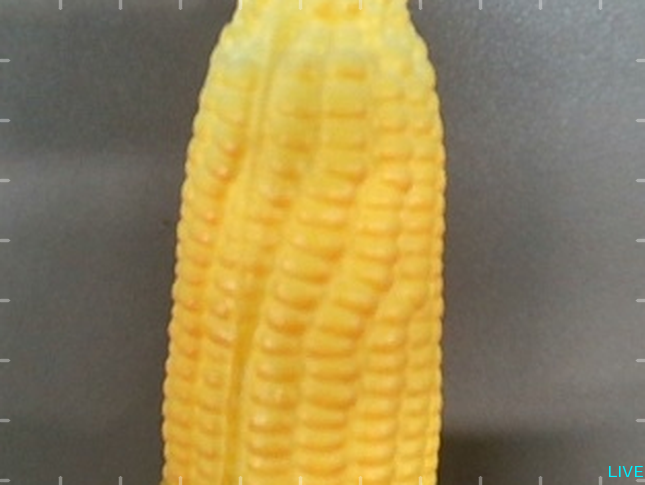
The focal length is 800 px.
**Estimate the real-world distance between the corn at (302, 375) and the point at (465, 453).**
63 mm

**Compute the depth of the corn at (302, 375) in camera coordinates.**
126 mm

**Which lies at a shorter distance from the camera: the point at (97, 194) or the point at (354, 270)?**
the point at (354, 270)

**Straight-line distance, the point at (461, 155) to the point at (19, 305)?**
97 mm

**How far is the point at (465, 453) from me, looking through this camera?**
173 mm

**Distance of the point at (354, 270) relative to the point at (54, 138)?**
72 mm

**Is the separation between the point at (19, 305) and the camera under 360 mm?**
yes

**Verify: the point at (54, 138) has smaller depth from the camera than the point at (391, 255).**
no

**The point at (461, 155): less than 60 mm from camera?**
no

